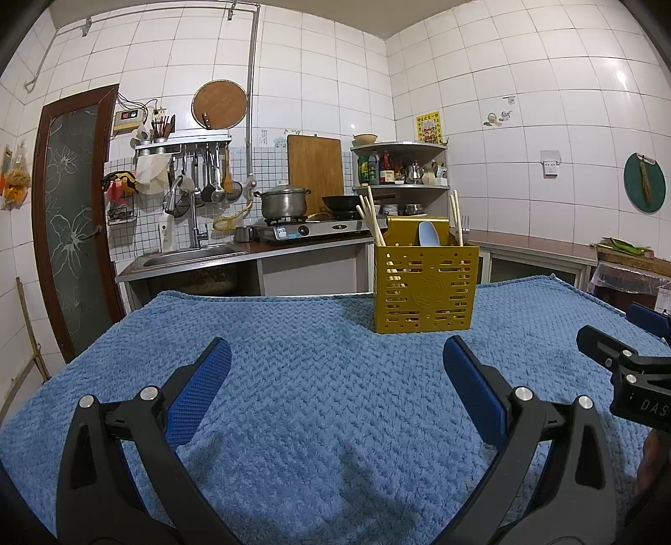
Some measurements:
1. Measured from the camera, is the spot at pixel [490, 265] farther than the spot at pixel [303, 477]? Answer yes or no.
yes
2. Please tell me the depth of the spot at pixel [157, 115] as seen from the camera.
105.1 centimetres
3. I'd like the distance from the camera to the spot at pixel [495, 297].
47.1 centimetres
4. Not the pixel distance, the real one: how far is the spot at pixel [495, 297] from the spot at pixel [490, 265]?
76.5 centimetres
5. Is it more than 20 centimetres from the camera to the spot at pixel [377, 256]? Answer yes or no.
yes
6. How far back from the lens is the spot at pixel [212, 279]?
104.2 centimetres
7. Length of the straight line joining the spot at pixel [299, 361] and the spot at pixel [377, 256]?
17.0 centimetres
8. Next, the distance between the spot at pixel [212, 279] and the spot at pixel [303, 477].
103.7 centimetres
